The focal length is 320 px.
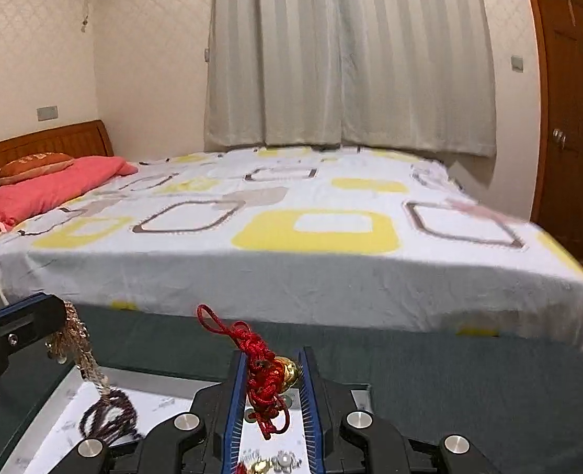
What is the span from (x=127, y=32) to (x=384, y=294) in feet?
7.634

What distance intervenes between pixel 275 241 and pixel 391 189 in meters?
0.457

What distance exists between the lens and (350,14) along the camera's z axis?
1413 mm

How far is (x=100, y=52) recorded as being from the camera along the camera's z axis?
1737 mm

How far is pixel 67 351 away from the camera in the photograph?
0.408 ft

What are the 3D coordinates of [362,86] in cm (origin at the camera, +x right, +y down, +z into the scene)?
(37.7, -80.6, 154.6)

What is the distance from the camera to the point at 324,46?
149.1 cm

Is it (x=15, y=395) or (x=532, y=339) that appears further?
(x=532, y=339)

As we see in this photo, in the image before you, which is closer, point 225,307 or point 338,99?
point 225,307

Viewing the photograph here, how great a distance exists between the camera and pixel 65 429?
22.5 centimetres

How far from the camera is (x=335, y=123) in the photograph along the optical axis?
1646 millimetres

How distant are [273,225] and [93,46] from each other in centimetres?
231.0

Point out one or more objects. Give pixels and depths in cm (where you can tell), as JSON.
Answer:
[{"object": "dark green cloth-covered table", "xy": [478, 401], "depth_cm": 26.6}, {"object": "chain", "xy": [81, 349]}, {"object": "gold bell", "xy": [287, 373], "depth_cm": 12.1}, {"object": "tray", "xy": [23, 446], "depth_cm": 17.7}]

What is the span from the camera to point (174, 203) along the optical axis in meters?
0.796

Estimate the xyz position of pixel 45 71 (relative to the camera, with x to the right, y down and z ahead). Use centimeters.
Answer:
(-149.3, -111.7, 136.8)

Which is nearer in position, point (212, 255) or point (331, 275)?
point (331, 275)

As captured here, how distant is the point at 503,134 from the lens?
1.515m

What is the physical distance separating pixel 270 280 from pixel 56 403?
1.056 ft
